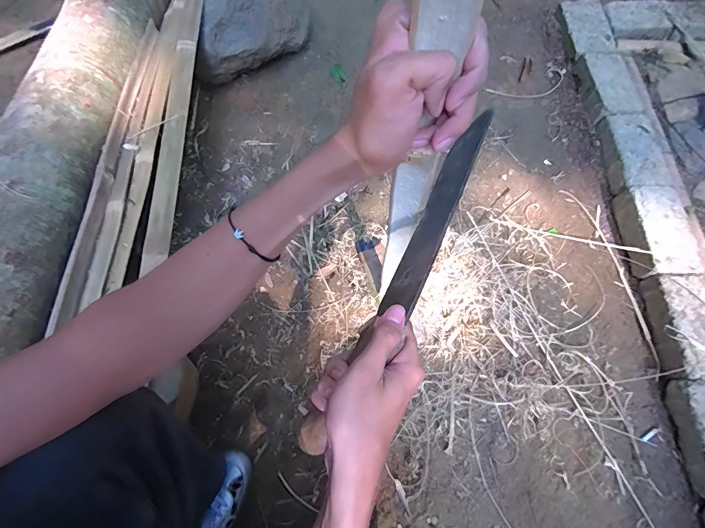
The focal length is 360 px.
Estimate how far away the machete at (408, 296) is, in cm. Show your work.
Edge pixels: (494, 112), (310, 455)
Real size ≈ 35.0 cm
Size in the image = √((494 − 310)² + (455 − 112)²) = 389 px
Distance from the camera = focal length × real size / size in the image = 360 × 35.0 / 389 = 32.4 cm
